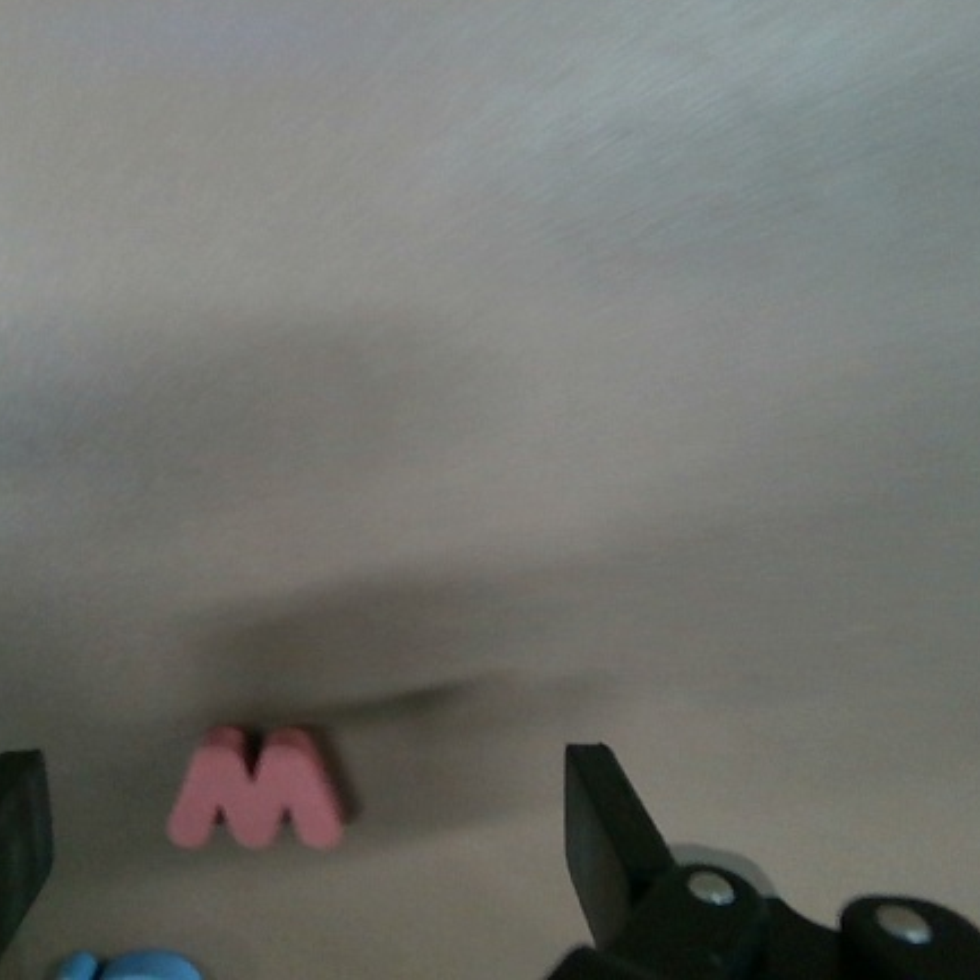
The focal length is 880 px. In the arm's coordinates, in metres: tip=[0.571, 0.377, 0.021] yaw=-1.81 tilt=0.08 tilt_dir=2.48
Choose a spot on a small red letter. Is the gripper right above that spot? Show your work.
Small red letter: at (288, 781)
Going straight down, the gripper lands at: (317, 708)
Offset right in the picture ≈ -0.006 m
Offset up in the picture ≈ -0.014 m
Picture right, in the arm's axes = (cos(yaw), sin(yaw)) = (cos(-1.81), sin(-1.81)) = (-0.237, -0.972)
Picture up, in the arm's axes = (-sin(yaw), cos(yaw)) = (0.972, -0.237)
Move = offset right × picture right + offset up × picture up = -0.006 × (-0.237, -0.972) + (-0.014) × (0.972, -0.237) = (-0.012, 0.009) m
Target = tip + move = (0.571, 0.377) + (-0.012, 0.009) = (0.559, 0.386) m
Distance to move = √((-0.012)² + 0.009²) = 0.015 m
Lined up (within 0.02 m)? 0.015 < 0.02, so yes
